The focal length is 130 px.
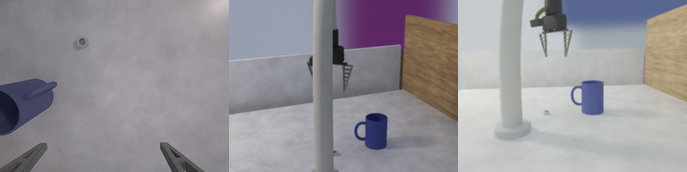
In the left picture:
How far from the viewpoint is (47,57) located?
10.59 inches

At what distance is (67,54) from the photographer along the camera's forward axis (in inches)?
10.53

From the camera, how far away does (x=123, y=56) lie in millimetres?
267

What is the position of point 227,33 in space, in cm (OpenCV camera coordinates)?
(21.7, -10.1, 25.7)

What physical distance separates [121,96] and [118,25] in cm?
13.9

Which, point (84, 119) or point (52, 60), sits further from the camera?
point (84, 119)

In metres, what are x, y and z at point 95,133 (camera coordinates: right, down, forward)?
(-0.041, 0.104, 0.296)

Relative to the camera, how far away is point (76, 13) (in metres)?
0.254

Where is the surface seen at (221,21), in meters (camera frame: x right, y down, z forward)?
(0.202, -0.121, 0.253)

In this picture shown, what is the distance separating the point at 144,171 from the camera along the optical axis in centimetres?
31.1

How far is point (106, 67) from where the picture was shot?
27.1 centimetres

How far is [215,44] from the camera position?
0.261 metres

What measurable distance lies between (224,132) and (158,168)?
0.164 metres

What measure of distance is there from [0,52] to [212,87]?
17.17 inches

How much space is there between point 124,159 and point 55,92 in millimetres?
213

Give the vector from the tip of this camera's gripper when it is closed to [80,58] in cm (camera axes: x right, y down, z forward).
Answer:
(-6.0, -10.3, 16.1)

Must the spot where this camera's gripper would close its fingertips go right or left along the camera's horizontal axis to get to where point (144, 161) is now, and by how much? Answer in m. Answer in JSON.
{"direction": "right", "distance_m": 0.078}

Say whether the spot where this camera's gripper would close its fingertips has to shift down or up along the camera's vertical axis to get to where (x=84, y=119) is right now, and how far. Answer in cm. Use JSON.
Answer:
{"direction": "down", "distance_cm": 2.5}

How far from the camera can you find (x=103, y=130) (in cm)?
29.5

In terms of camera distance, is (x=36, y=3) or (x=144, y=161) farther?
(x=144, y=161)

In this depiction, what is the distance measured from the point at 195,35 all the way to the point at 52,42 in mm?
277

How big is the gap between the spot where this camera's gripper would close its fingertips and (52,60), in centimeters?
22.2

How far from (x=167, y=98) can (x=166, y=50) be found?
0.323ft

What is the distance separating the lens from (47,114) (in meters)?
0.290
